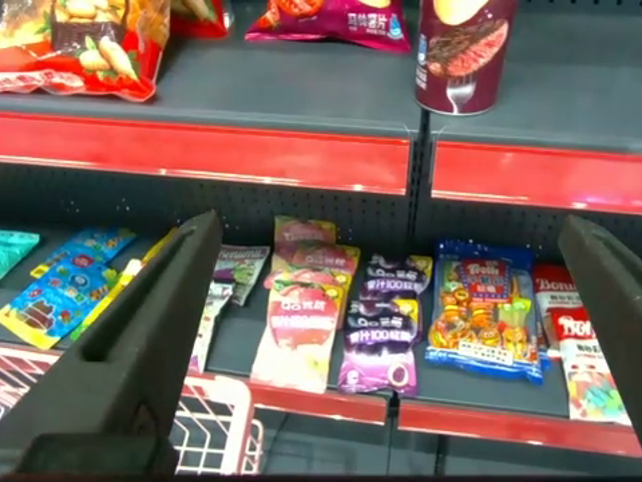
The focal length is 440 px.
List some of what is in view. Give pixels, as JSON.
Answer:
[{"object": "red wire cart", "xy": [230, 400]}]

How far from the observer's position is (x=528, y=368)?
576 millimetres

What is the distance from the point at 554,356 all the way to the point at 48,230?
92.5 centimetres

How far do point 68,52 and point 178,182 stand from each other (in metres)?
0.42

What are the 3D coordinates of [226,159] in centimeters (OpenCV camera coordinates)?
(-7.0, -6.1, 33.8)

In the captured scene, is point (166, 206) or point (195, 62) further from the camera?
point (166, 206)

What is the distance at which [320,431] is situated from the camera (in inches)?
37.05

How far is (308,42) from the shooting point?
452mm

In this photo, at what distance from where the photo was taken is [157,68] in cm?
39.1

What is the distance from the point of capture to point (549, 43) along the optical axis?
40.9 centimetres

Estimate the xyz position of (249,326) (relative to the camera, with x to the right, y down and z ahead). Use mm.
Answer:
(-110, 134, 696)

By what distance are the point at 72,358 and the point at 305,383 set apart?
56.1cm

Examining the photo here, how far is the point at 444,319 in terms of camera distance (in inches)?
25.06

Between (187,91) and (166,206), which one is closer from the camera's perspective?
(187,91)

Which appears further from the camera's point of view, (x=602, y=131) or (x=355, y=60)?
(x=355, y=60)

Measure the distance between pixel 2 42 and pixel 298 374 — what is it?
0.48 meters

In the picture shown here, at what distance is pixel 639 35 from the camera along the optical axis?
1.366 feet

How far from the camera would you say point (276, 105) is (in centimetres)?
34.3
